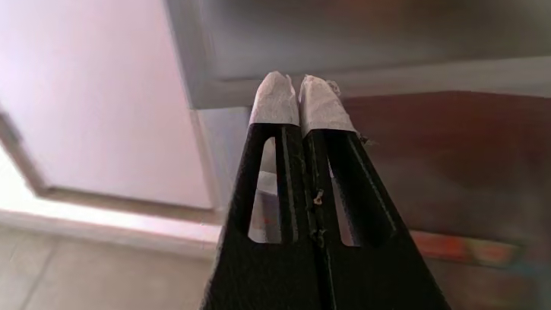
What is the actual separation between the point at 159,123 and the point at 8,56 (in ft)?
1.08

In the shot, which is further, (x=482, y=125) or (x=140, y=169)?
(x=140, y=169)

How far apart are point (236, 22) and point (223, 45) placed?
0.04 m

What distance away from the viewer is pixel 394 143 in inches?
25.08

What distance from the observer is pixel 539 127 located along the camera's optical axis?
0.57 m

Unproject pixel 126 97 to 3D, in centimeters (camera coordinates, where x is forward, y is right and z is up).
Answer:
(98.7, -30.5, 11.7)

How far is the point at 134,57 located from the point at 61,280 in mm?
776

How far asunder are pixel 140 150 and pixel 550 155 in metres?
0.82

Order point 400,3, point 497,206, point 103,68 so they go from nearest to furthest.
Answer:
point 400,3 < point 497,206 < point 103,68

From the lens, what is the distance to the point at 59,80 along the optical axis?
3.227ft

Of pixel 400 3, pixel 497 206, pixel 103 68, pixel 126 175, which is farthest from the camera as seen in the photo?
pixel 126 175

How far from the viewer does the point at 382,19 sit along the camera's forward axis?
504 millimetres

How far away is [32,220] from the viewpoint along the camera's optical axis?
142.0 centimetres

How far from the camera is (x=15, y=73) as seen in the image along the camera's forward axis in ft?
3.26

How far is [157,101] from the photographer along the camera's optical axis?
0.98 meters

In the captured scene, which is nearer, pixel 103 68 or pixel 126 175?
pixel 103 68

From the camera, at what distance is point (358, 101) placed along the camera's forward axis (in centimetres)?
59.5

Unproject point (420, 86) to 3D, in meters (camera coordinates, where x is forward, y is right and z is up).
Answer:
(0.557, 0.163, 0.078)

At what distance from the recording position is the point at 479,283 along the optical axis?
85.1 cm

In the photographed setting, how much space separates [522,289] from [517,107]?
0.41 metres

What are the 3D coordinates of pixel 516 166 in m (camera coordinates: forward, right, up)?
(0.623, 0.297, -0.013)

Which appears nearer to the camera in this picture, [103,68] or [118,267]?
[103,68]

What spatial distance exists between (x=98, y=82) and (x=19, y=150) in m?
0.40
